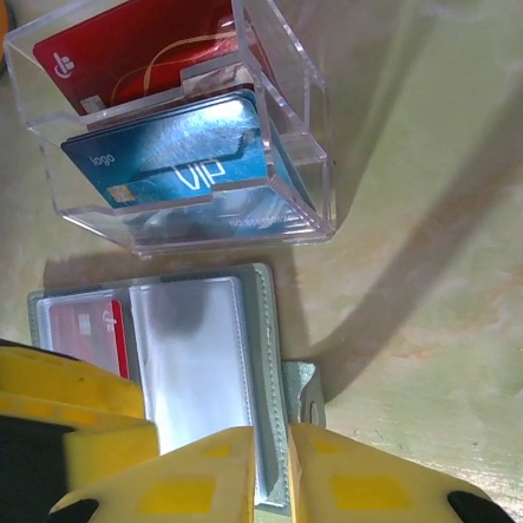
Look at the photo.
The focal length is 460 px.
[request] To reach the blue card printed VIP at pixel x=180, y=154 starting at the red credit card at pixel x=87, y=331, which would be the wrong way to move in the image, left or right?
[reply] Left.
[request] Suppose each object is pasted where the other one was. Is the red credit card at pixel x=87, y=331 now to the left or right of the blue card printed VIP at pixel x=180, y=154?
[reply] Right.
